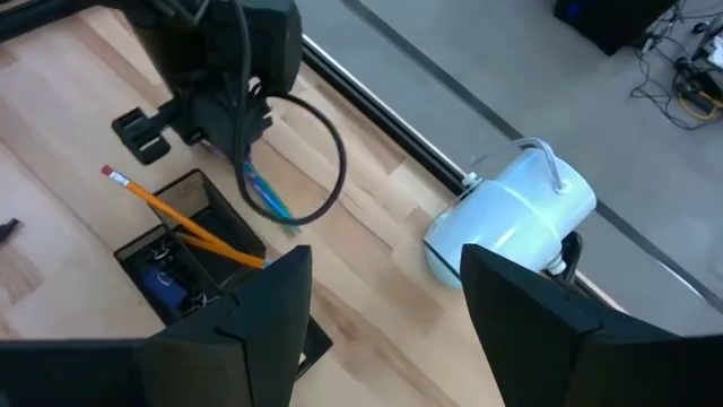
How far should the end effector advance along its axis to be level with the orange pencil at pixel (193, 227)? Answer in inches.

8.8 in

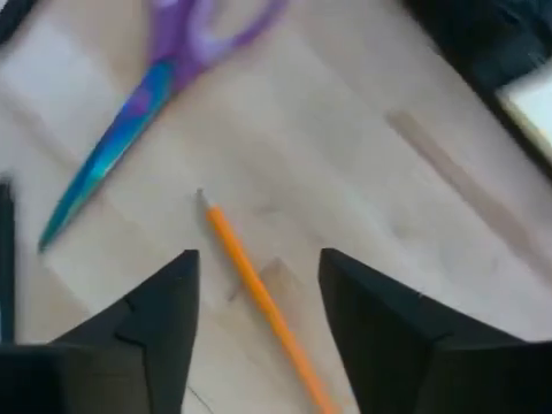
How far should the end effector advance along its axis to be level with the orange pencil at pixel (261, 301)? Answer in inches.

2.4 in

